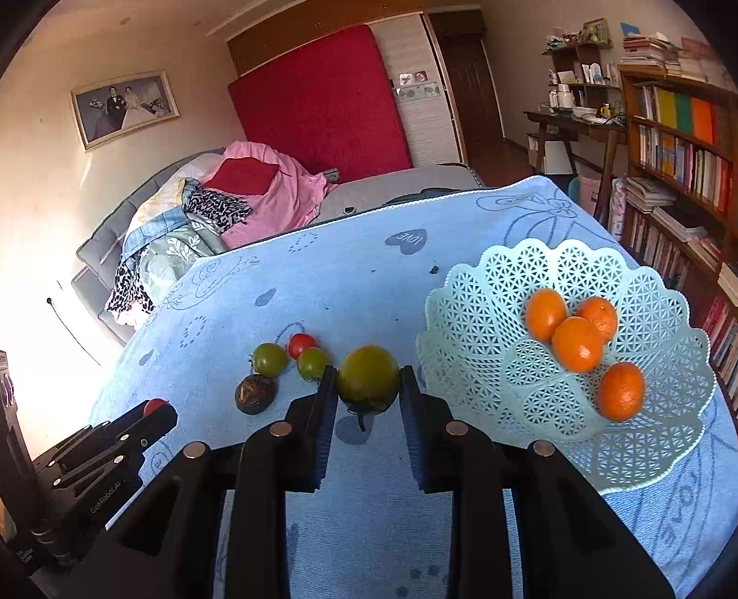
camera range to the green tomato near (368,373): 112 mm
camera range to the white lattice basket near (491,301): 223 mm
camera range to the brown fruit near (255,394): 228 mm
